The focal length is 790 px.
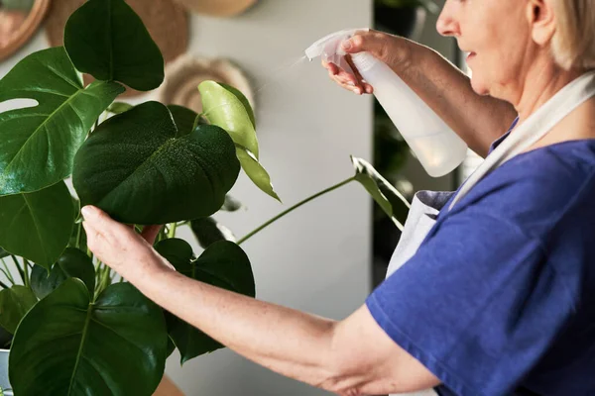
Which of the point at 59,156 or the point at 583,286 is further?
the point at 59,156

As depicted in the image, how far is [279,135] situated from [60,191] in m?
1.17

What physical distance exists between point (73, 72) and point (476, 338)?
0.72 meters

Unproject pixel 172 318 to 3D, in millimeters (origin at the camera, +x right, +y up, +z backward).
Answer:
(-192, -184, -1205)

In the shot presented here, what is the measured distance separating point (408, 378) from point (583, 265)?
20 centimetres

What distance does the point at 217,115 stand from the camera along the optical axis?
4.11ft

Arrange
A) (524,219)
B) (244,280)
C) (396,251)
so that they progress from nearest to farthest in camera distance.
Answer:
1. (524,219)
2. (396,251)
3. (244,280)

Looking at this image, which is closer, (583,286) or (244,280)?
(583,286)

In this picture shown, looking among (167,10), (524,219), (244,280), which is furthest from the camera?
(167,10)

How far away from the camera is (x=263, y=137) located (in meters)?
2.29

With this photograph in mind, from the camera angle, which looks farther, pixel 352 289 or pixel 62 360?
pixel 352 289

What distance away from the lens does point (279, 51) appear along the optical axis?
229 centimetres

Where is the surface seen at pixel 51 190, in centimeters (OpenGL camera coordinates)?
(-37, 1, -118)

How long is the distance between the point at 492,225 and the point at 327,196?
167 centimetres

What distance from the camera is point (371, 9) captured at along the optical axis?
234cm

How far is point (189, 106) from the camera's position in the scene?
7.28 ft

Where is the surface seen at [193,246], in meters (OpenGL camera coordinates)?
(-0.30, -0.14, -2.27)

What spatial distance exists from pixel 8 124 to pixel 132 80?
0.59 ft

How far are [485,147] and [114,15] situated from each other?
59cm

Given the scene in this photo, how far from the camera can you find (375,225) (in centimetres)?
282

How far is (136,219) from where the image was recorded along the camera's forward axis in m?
0.93

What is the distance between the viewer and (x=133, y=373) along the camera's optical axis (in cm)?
110

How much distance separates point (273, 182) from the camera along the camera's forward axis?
2.32 m
